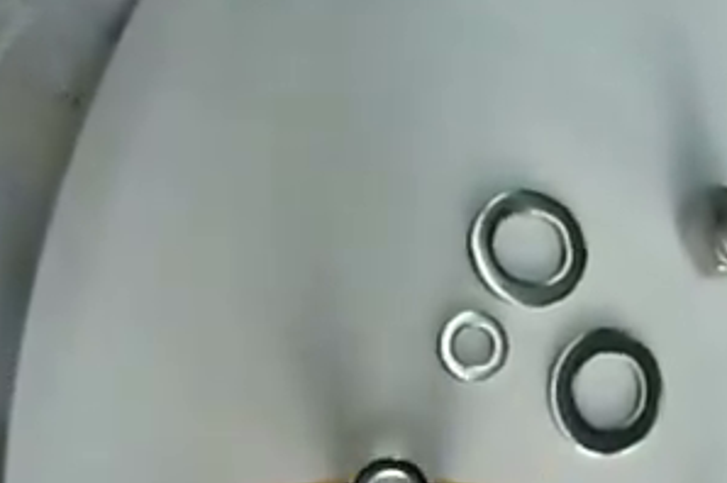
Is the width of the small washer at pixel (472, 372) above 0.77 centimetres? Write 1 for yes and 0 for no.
1
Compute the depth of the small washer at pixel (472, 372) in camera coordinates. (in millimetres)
134 millimetres
